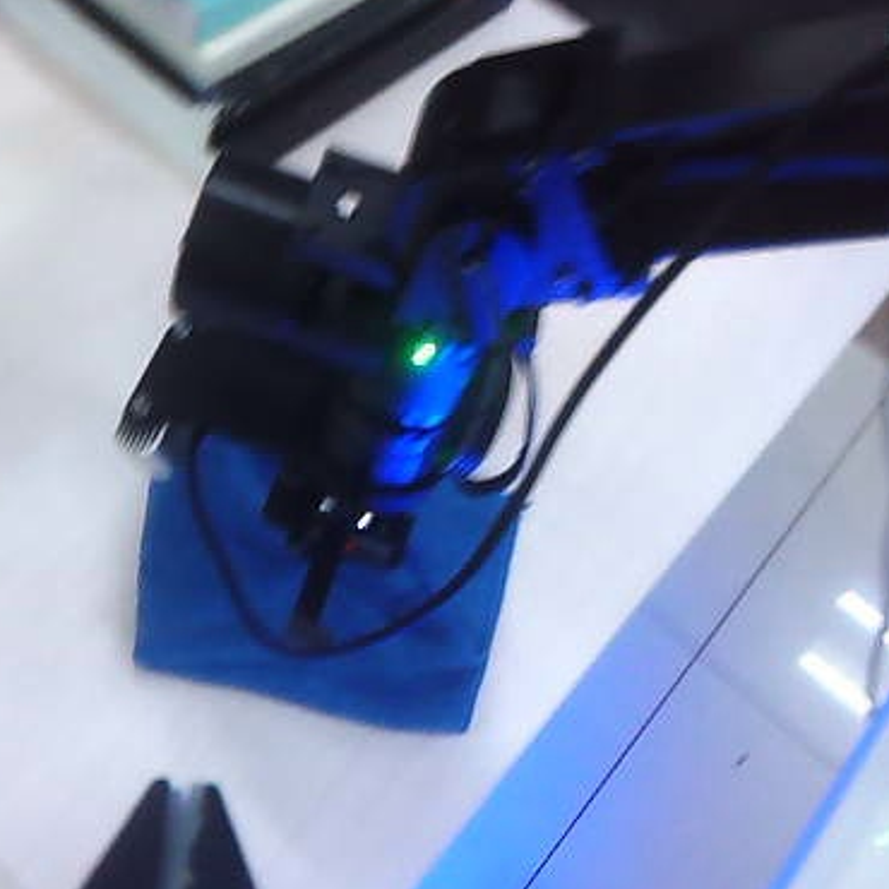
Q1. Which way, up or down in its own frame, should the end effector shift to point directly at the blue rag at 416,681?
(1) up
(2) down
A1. (2)

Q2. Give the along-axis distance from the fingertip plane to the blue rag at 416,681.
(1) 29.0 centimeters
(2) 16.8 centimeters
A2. (1)

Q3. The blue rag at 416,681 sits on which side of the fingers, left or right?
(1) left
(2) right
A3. (2)

